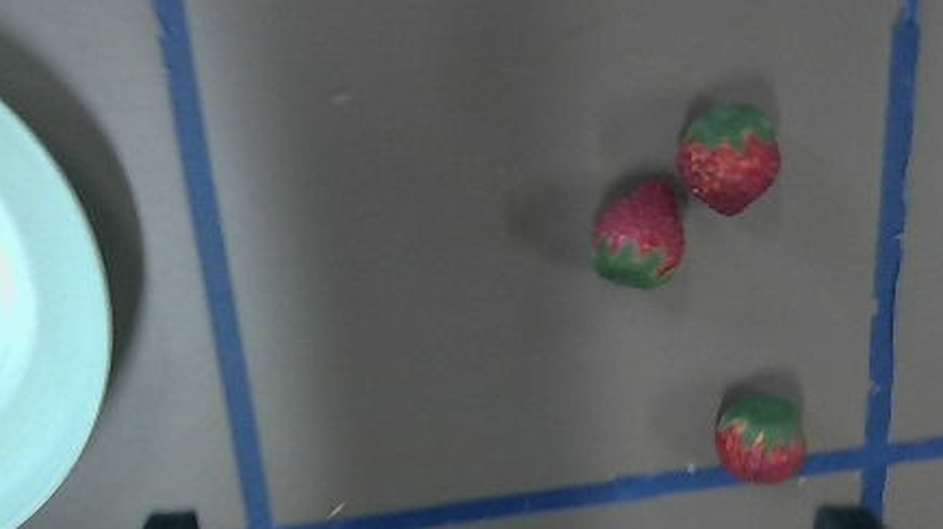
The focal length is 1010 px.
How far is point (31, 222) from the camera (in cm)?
32.8
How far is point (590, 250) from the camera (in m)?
0.36
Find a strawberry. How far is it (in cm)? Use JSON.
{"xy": [729, 155], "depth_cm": 31.7}
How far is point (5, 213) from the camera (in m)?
0.33
